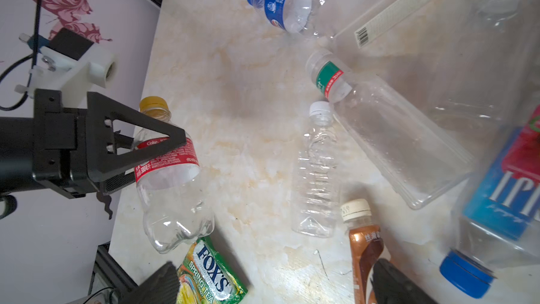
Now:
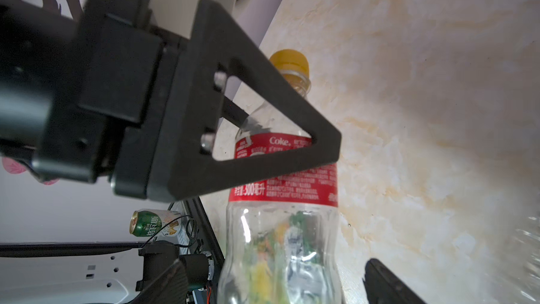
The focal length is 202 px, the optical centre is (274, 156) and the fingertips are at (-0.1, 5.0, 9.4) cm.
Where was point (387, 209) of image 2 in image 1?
[253, 195]
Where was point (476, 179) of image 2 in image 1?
[285, 156]
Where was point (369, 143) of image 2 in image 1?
[232, 155]
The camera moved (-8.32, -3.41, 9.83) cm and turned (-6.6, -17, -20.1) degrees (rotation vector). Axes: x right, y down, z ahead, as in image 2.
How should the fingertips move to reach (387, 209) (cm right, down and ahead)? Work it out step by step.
Match in image 1: (253, 195)
Lens distortion: small
Corrected for the turn = (253, 195) rotated by (6.6, 17, 20.1) degrees = (304, 173)
Parallax in x = 304 - 387 = -83 px
Pixels from centre = 304 - 274 = 30 px
Depth = (focal length * move right - pixels from centre * move ahead) / parallax = (202 * (-8.32) - 30 * 9.83) / (-83) = (-1680.64 - 294.9) / (-83) = -1975.54 / (-83) = 23.8 cm
Right of the camera ≈ 13.4 cm
Down from the camera ≈ 5.9 cm
From the fingertips = (right, down, depth) - fingertips = (13.4, 5.9, 23.8) - (-0.1, 5.0, 9.4) = (13.5, 0.9, 14.4) cm
Between the fingers? no
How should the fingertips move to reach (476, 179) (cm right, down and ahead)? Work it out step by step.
Match in image 1: (285, 156)
Lens distortion: small
Corrected for the turn = (285, 156) rotated by (6.6, 17, 20.1) degrees = (350, 147)
Parallax in x = 350 - 476 = -126 px
Pixels from centre = 350 - 274 = 76 px
Depth = (focal length * move right - pixels from centre * move ahead) / parallax = (202 * (-8.32) - 76 * 9.83) / (-126) = (-1680.64 - 747.08) / (-126) = -2427.72 / (-126) = 19.3 cm
Right of the camera = (x - centre x) * depth / focal length = (476 - 274) * 19.3 / 202 = 19.3 cm
Down from the camera = (y - centre y) * depth / focal length = (179 - 156) * 19.3 / 202 = 2.2 cm
From the fingertips = (right, down, depth) - fingertips = (19.3, 2.2, 19.3) - (-0.1, 5.0, 9.4) = (19.4, -2.8, 9.9) cm
Between the fingers? no
